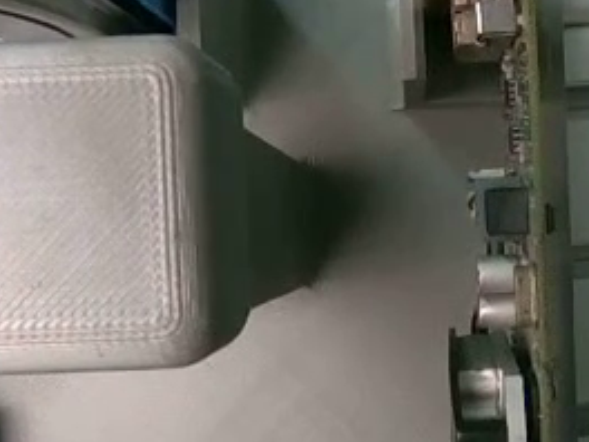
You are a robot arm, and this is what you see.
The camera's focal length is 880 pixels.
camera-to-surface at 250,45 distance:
21.7 centimetres
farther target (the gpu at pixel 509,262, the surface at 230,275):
the gpu at pixel 509,262
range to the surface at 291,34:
21.8 centimetres
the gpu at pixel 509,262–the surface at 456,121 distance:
8.0 centimetres
